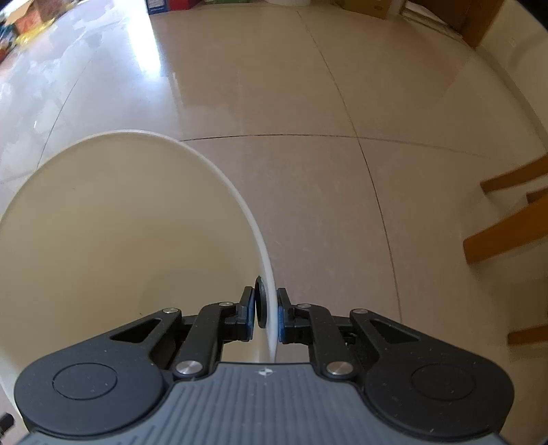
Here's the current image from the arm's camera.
> please estimate depth for point (x=383, y=60)
No need to be exact.
25 inches
> depth of point (x=93, y=123) relative to point (x=147, y=265), how much more
No need to be exact.
10 inches
> How far away from the viewer does point (x=299, y=32) sit? No need to be exact.
25 inches
